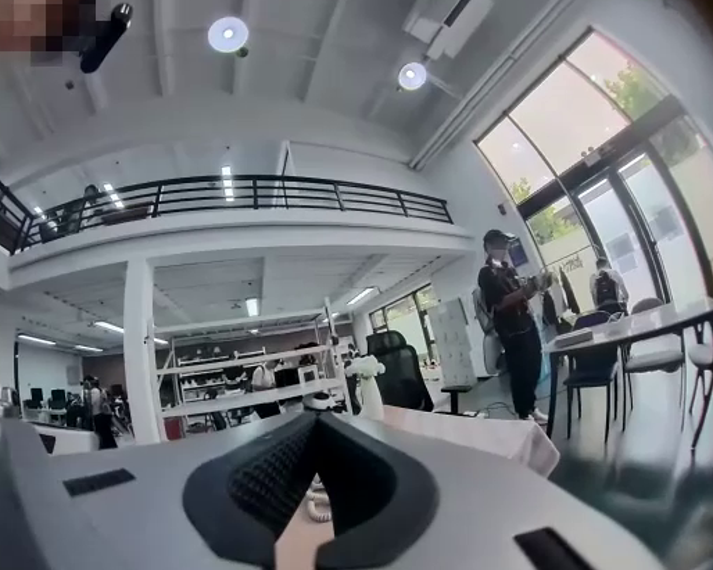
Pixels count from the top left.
distance from camera to the spot at (196, 296)? Give it in feet. Number only.
=> 10.4
Estimate the distance between the camera and the spot at (240, 204). Give it in feet. Number only.
=> 8.2
Camera-to-spot at (149, 192) range? Give it in feet. Number only.
=> 6.6
Depth of the spot at (329, 186) from the viewer? Give it in feet. Number only.
=> 10.7
Tell me if the spot at (307, 251) is beyond 15 feet from the camera.
=> no
Can you tell how far the spot at (229, 246) is from the camera? Give it in feet. Number only.
=> 6.5
